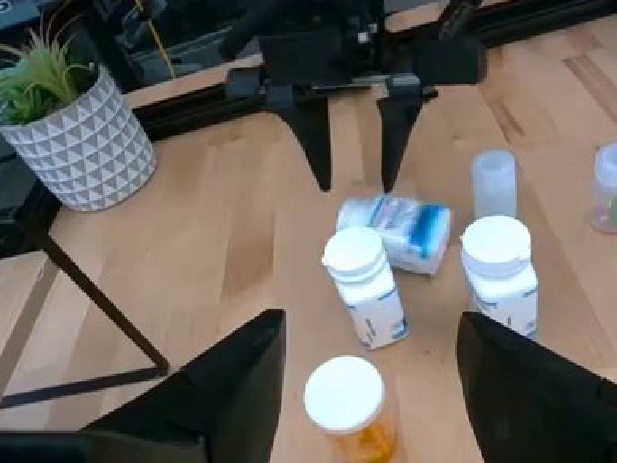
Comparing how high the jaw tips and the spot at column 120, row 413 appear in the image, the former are higher.
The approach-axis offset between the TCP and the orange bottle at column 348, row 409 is 136mm.
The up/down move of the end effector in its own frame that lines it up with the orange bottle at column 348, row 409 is 123mm down.
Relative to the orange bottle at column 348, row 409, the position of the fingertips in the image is higher.
